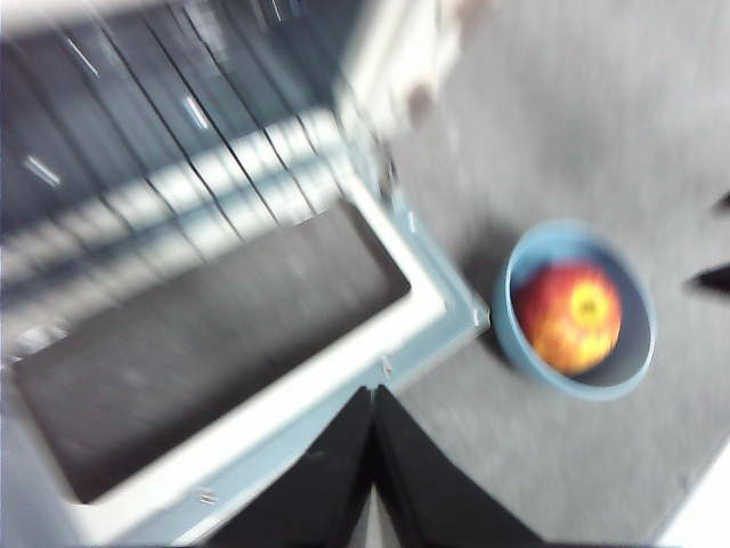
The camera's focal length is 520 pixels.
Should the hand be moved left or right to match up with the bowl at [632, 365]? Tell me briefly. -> Right, as far as I can tell.
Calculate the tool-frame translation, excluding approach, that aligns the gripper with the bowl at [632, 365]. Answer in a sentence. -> Shift 18.3 cm right and 12.0 cm down.
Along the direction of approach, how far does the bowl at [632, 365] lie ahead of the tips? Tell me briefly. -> 22.0 cm forward.
